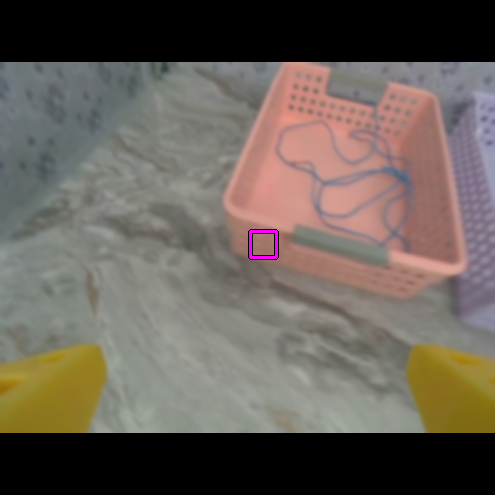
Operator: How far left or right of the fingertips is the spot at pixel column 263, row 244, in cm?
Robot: Right: 0.8 cm.
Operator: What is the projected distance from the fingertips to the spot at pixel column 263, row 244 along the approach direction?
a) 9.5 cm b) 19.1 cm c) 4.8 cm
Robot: b
